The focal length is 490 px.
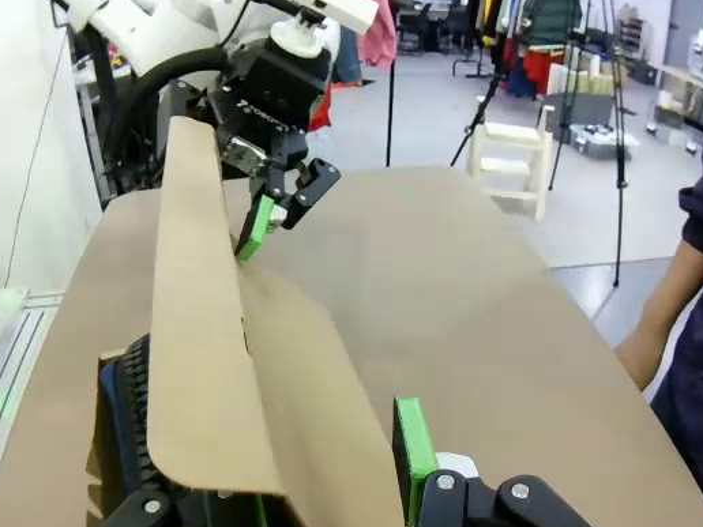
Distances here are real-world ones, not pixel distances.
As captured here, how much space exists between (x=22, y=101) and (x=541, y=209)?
7.656 feet

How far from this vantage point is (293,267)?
581 mm

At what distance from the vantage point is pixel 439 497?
11.0 centimetres

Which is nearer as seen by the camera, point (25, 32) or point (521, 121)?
point (25, 32)

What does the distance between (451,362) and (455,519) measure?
36.1 cm

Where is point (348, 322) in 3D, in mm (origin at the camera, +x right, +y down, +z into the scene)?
(-3, 59, 501)

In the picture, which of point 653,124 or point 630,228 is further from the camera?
point 653,124

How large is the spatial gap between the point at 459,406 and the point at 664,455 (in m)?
0.196

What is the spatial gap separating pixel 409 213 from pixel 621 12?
6140 mm

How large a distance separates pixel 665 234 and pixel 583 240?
0.617 metres

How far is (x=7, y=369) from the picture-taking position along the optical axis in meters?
0.592

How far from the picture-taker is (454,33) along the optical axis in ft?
16.462

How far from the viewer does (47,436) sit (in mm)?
361

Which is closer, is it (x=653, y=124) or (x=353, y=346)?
(x=353, y=346)

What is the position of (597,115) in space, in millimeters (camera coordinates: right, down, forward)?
(1804, -1099, 3226)

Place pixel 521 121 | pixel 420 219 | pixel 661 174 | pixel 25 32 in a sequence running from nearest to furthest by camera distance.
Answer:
pixel 420 219, pixel 25 32, pixel 661 174, pixel 521 121

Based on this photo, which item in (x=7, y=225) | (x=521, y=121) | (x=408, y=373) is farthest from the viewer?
(x=521, y=121)

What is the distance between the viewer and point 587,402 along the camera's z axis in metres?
0.408

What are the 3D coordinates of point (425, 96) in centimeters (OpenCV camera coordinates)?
(66.2, -148.1, 419.0)

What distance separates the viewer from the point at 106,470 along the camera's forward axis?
266 mm

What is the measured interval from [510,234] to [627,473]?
37.5 centimetres

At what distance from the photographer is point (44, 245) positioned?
1.580m

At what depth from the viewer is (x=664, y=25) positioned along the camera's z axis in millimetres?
4575
